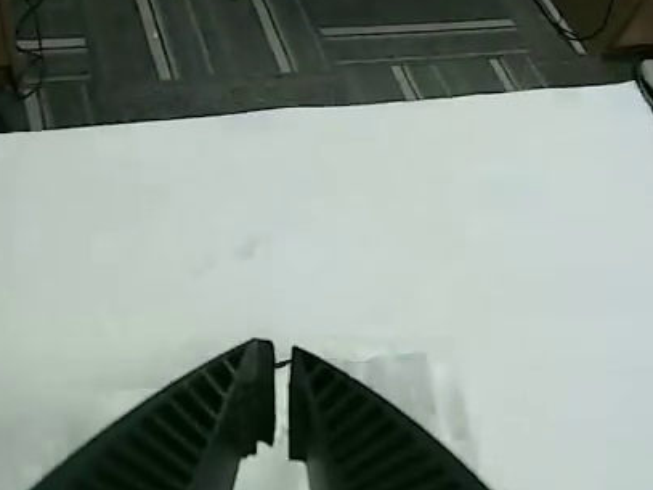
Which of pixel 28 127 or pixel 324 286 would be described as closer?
pixel 324 286

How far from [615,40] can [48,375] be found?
145.9cm

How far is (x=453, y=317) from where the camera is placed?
320 millimetres

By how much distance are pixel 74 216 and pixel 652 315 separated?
0.874ft

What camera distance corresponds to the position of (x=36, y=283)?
28.7 centimetres

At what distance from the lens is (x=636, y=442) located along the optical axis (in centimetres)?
30.7

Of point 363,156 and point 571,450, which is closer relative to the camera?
point 571,450

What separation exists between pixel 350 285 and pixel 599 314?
118 mm

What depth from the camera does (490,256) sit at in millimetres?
342

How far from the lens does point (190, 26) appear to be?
1342 mm

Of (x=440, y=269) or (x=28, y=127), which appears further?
(x=28, y=127)

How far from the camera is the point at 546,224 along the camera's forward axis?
35.9 centimetres

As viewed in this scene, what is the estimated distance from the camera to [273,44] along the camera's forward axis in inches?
53.65

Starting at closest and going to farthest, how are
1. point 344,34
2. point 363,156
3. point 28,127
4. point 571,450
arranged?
point 571,450 < point 363,156 < point 28,127 < point 344,34

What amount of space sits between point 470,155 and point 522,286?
0.077 metres

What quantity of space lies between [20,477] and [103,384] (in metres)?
0.042

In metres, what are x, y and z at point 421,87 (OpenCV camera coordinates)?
(0.179, -0.297, 1.379)

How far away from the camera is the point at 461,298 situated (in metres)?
0.326

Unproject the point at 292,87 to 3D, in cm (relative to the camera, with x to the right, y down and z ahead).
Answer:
(-6.1, -28.4, 131.1)

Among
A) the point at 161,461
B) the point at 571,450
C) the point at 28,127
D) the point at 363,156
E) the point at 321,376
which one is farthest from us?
the point at 28,127

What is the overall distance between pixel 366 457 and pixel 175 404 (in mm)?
31

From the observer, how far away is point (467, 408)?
0.978ft

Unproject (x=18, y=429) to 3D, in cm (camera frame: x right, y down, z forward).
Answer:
(-11.0, 6.6, 25.7)
